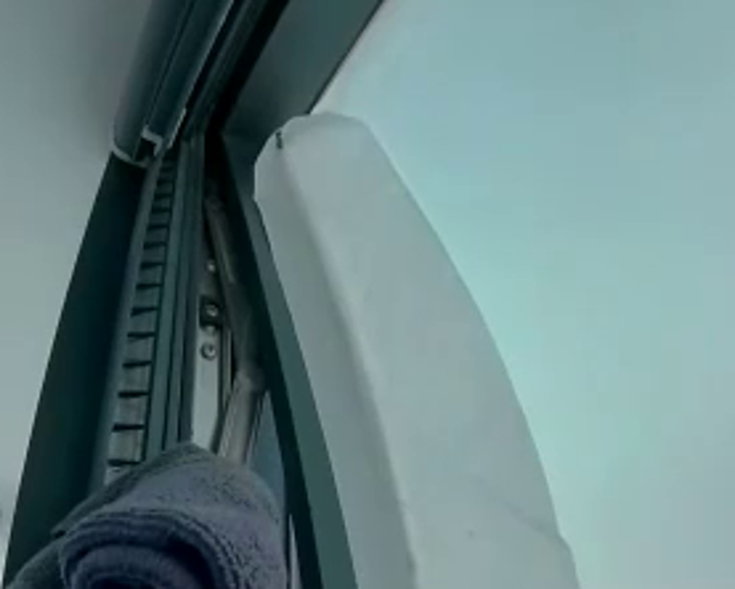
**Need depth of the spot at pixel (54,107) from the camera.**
29.4 centimetres

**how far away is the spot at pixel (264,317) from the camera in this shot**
20.8 centimetres

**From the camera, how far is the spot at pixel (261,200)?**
25.6 centimetres

